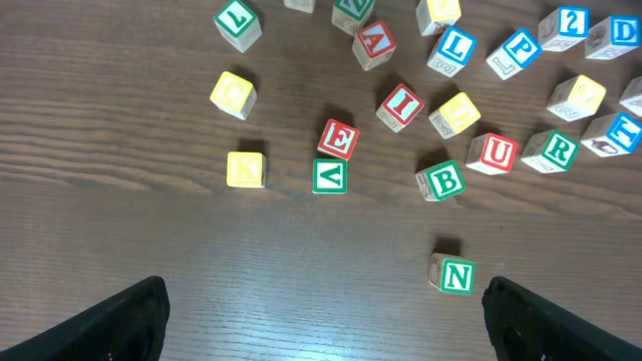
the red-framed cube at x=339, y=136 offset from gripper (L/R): right by 15 mm
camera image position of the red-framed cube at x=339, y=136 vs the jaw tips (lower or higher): higher
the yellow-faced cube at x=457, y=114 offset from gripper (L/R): right by 124 mm
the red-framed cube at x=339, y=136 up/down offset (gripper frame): down by 22 mm
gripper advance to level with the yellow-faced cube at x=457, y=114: 226 mm
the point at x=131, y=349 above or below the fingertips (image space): below
